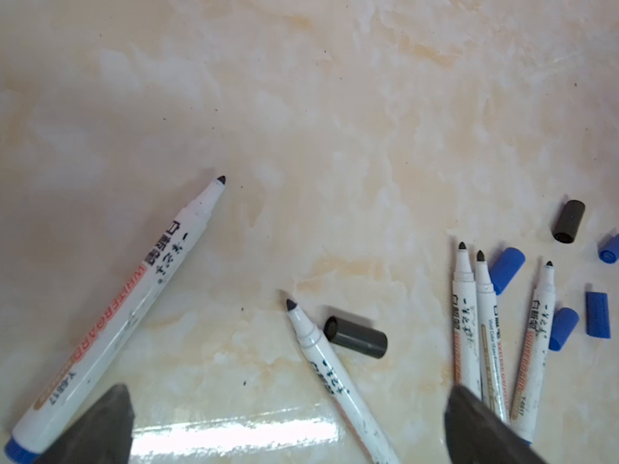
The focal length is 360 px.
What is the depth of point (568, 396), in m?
0.288
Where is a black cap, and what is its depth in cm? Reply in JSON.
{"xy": [350, 335], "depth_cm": 19.1}
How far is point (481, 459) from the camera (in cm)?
7.8
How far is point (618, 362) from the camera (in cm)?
32.3
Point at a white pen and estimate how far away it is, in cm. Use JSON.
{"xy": [40, 425], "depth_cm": 13.0}
